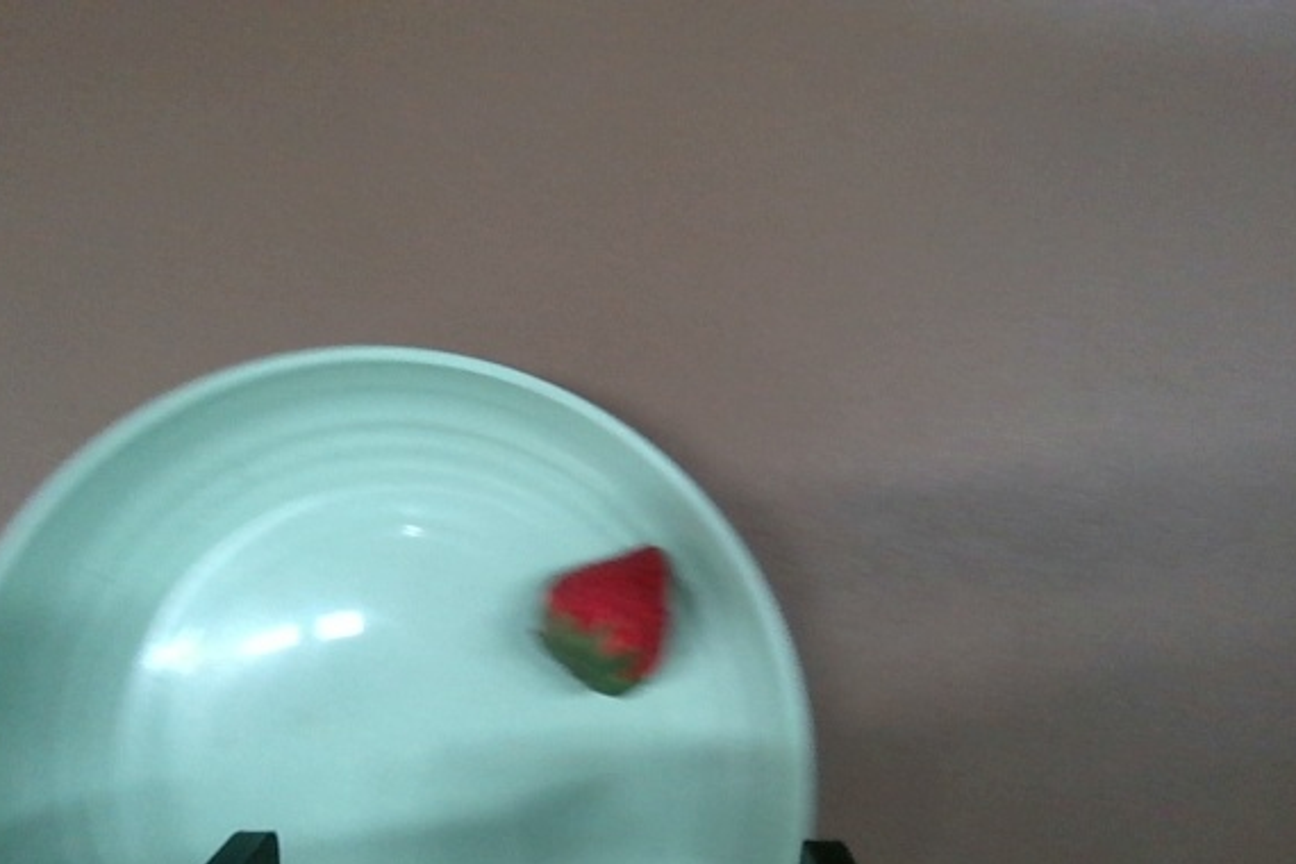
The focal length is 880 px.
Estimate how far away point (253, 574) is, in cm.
21.9
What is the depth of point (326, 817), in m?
0.219
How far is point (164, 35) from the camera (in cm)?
22.7
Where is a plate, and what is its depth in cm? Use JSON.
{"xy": [253, 619], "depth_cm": 21.9}
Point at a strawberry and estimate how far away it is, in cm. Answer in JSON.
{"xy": [605, 612], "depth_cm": 19.7}
